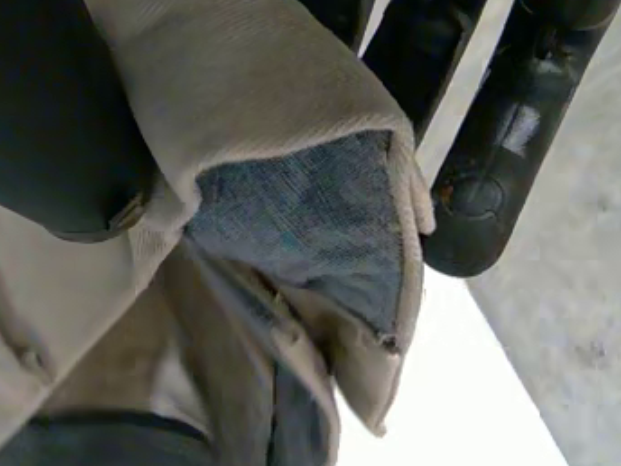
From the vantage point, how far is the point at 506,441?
2.035 feet

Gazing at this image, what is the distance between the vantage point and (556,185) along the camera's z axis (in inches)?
27.36

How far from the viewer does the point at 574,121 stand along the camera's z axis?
2.247ft

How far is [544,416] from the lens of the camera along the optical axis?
702 millimetres

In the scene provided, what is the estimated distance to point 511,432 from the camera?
0.64m

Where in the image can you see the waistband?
(251, 172)

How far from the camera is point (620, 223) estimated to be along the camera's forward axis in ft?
2.17
